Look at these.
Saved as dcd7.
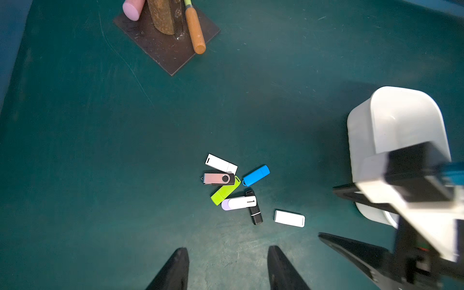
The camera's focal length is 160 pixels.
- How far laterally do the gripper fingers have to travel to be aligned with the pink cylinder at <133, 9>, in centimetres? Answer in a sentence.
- For the fingers to line up with the pink cylinder at <133, 9>, the hand should shift 16.3 centimeters left.
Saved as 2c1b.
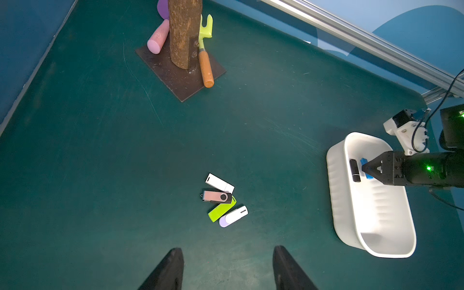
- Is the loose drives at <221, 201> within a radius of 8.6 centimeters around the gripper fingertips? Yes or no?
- no
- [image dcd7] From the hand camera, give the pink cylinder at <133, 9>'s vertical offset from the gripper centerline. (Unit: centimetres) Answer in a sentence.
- The up/down offset of the pink cylinder at <133, 9> from the tool axis, in the end effector's frame, is 16.5 centimeters up.
